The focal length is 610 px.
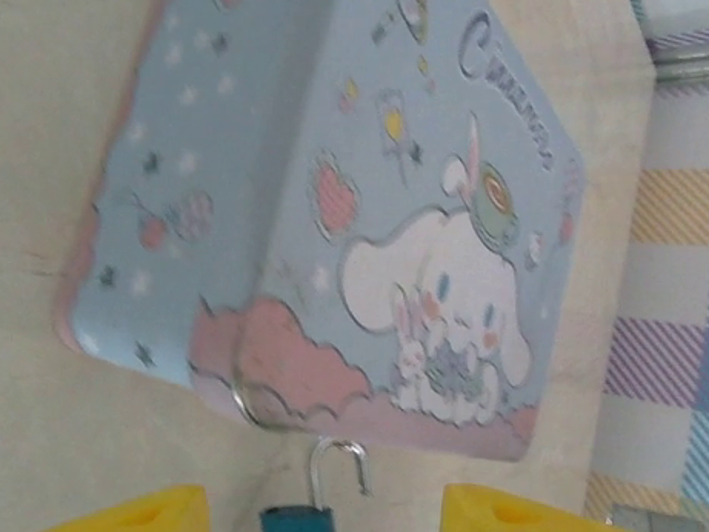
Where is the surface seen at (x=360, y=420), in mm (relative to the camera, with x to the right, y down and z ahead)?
(1, 37, 144)

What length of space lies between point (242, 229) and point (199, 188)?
0.067 ft

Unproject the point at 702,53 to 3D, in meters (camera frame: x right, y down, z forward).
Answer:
(0.383, -0.235, 0.693)

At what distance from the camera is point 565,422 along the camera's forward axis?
0.536m

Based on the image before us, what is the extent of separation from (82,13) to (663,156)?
2.338 ft

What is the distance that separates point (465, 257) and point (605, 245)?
1.486 ft

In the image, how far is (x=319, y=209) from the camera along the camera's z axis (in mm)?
128

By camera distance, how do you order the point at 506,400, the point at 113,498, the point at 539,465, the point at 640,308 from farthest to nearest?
the point at 640,308
the point at 539,465
the point at 506,400
the point at 113,498

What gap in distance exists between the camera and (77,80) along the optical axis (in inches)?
6.21

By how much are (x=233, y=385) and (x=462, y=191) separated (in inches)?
3.66

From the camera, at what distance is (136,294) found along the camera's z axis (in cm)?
13.7

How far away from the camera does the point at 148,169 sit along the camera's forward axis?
0.151m

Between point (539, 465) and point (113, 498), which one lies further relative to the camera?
point (539, 465)

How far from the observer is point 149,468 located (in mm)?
185

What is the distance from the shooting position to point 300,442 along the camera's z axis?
245mm

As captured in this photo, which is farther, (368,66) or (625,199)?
(625,199)

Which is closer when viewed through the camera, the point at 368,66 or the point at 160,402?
the point at 368,66

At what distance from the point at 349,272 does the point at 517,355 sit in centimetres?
10.5

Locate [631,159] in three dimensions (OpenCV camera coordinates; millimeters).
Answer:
(282, -109, 635)

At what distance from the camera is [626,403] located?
0.675m

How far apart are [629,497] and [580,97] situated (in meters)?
0.429

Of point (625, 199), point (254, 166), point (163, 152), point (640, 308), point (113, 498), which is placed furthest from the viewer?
point (640, 308)

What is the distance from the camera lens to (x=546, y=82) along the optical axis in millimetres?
426
